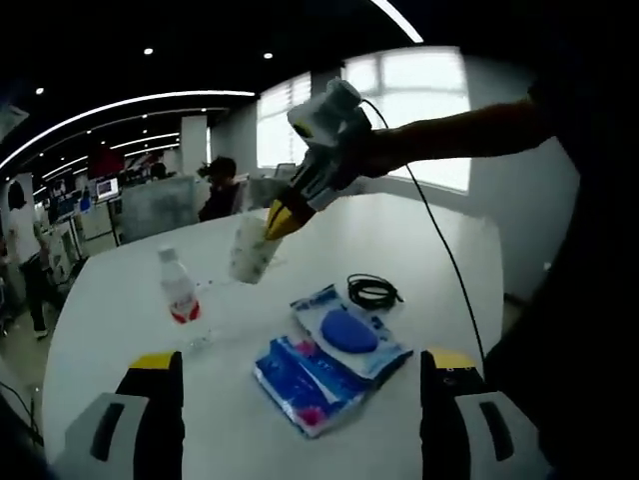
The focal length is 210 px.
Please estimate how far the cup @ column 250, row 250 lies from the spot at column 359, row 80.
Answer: 127.9 in
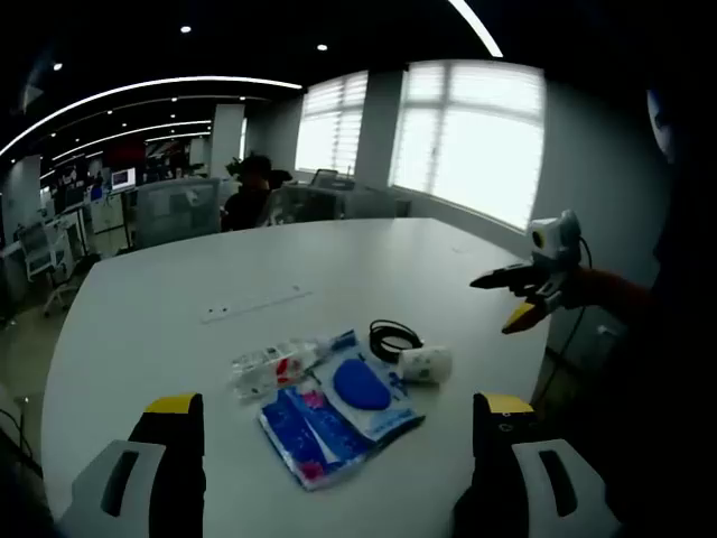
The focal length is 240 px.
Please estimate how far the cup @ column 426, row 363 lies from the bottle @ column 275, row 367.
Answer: 9.5 in
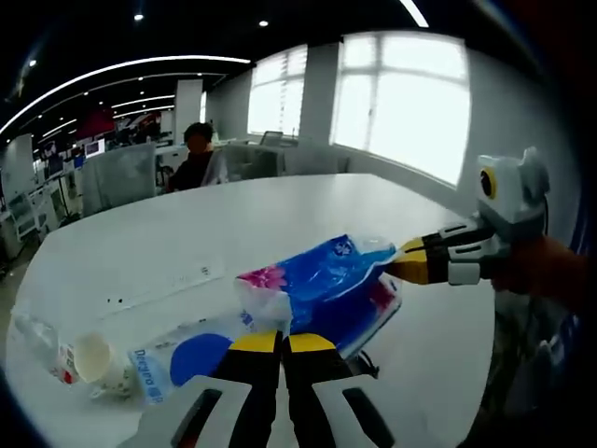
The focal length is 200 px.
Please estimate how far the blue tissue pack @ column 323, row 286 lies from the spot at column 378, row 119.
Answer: 103.5 in
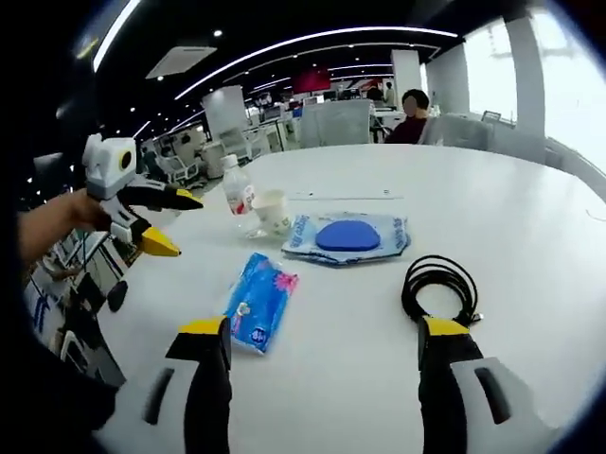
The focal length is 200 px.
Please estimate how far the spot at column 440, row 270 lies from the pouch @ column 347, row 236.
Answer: 6.7 in
